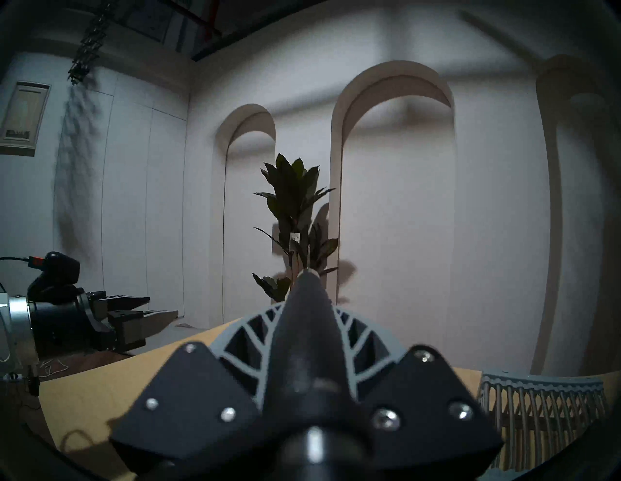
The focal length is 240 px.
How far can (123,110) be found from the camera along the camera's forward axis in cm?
185.7

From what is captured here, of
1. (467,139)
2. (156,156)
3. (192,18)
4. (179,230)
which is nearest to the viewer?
(467,139)

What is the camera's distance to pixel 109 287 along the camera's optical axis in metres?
1.852

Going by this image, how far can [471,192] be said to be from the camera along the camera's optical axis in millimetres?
1210

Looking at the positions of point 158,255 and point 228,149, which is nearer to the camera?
point 158,255

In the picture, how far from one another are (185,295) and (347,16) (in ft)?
9.911

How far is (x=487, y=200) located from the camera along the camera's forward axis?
1.169 meters

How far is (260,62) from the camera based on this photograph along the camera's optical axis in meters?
1.970

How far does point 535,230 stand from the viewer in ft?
3.419

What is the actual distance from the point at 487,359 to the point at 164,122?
10.826 feet

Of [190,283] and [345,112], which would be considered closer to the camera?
[345,112]

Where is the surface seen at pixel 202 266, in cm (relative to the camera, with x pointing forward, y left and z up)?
(234.8, 106.6, -26.3)

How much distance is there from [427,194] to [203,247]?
2.038 m

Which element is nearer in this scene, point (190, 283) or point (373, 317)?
point (373, 317)

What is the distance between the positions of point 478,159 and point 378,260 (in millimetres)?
874

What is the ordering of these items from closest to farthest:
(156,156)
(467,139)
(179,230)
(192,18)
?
(467,139) → (192,18) → (156,156) → (179,230)

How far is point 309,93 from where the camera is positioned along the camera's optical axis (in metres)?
1.714

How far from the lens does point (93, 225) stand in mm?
1732

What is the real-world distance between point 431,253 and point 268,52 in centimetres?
216.9

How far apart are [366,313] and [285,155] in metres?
1.358

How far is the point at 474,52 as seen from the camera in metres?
1.138

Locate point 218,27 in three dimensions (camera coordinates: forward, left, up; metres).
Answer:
(2.960, 1.327, 3.196)

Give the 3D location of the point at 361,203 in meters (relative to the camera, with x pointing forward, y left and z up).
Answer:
(1.723, -0.396, 0.271)
